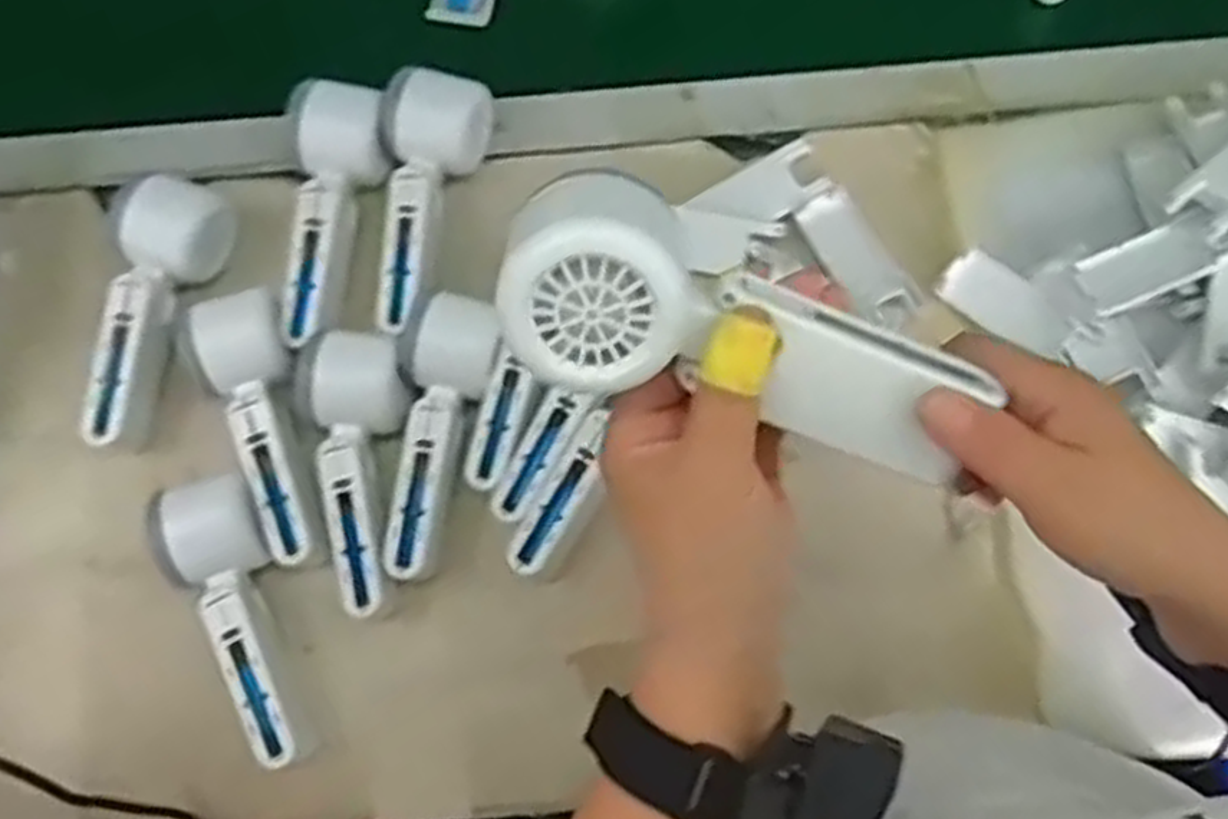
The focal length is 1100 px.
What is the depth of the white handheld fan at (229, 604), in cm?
62.9
